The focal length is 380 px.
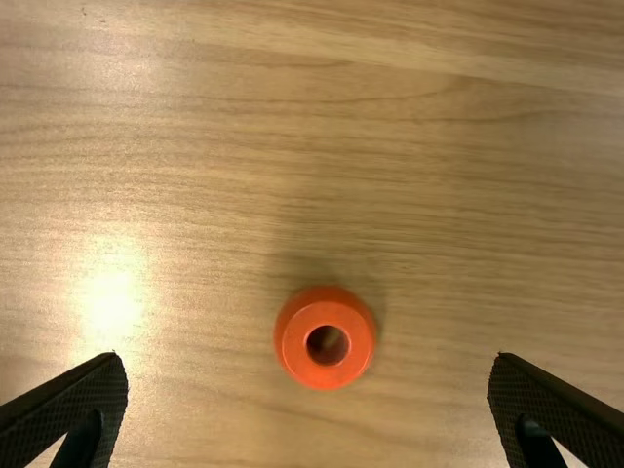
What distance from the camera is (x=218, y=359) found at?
0.565 feet

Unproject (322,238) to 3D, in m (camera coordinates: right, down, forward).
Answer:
(0.007, 0.001, 0.170)

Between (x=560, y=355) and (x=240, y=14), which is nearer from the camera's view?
(x=240, y=14)

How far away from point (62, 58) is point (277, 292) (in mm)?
135

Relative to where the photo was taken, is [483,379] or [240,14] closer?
[240,14]

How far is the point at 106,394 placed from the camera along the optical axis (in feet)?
0.284

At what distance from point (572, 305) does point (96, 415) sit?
0.199 m

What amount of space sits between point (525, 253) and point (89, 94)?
20.7cm

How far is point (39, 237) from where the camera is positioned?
0.537ft

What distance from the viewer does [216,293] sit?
17.0cm

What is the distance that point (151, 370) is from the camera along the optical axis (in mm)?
171

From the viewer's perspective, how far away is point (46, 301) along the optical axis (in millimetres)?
166

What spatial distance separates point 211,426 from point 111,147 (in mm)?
134

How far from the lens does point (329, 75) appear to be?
0.537 ft

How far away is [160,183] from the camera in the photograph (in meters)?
0.164

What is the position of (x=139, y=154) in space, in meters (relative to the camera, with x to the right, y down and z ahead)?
(-0.072, -0.035, 0.163)

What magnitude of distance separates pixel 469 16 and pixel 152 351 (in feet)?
0.674

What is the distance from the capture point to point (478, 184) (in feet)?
0.562

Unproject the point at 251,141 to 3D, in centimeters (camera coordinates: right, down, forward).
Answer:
(-2.4, -4.1, 16.5)

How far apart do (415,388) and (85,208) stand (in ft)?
0.561
